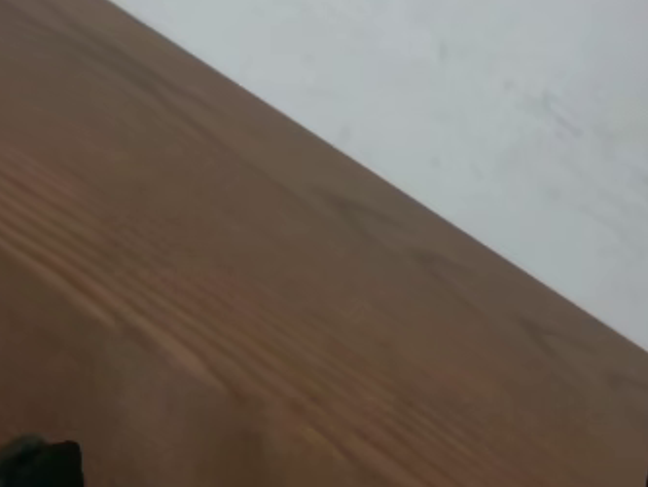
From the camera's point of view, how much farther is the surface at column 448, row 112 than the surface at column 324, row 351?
The surface at column 448, row 112 sits deeper in the scene than the surface at column 324, row 351, by 20.2cm.
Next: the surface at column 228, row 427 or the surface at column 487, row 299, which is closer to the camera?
Between the surface at column 487, row 299 and the surface at column 228, row 427, the nearer to the camera turns out to be the surface at column 228, row 427.
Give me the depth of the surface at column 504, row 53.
Seen from the camera, the surface at column 504, row 53 lies at a depth of 55.1cm.
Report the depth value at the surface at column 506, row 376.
The depth of the surface at column 506, row 376 is 46.0cm.
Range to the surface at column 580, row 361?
Measured from the camera, the surface at column 580, row 361 is 53.9cm away.
